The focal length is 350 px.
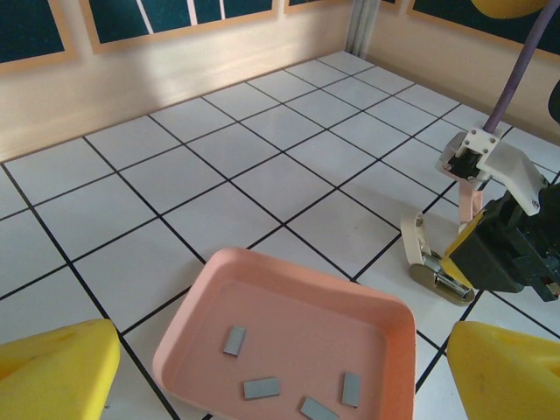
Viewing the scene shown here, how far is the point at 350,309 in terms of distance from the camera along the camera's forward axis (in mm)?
316

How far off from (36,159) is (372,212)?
0.431 m

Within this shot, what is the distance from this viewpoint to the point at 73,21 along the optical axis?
1.331 ft

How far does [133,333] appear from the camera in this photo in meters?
0.296

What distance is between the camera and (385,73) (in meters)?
0.729

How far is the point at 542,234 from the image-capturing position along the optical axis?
9.56 inches

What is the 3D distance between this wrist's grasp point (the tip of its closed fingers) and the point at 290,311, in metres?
0.235

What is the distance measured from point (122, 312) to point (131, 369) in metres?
0.054

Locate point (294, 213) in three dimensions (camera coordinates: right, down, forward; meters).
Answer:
(0.019, 0.001, 0.414)

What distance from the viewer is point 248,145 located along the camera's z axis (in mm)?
503

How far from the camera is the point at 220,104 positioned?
575mm

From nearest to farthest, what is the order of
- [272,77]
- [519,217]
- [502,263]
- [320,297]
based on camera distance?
[519,217] < [502,263] < [320,297] < [272,77]

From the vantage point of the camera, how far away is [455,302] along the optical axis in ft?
1.118

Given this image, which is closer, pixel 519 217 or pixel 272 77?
pixel 519 217

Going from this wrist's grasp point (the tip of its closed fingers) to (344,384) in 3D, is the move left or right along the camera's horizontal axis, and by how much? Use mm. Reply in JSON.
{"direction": "right", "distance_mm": 52}

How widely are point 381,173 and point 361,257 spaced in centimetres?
15.9

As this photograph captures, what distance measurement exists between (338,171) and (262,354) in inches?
10.82

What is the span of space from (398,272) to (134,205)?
0.305 meters

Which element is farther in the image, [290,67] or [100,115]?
[290,67]

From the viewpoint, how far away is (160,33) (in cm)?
48.7

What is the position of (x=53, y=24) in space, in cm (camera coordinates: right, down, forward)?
(-25.8, -21.6, 39.4)

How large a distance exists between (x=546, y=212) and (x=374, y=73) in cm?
56.2

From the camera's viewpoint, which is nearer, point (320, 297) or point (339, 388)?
point (339, 388)

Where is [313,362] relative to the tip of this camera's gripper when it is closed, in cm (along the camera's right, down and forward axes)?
(2.8, 9.3, 19.6)

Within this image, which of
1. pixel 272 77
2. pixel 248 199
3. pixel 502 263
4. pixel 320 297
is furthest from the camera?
pixel 272 77

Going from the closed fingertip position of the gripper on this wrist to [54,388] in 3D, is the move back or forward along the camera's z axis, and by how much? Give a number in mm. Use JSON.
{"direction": "back", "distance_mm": 24}

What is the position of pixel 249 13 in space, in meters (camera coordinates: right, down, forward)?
(-0.048, -0.333, 0.576)
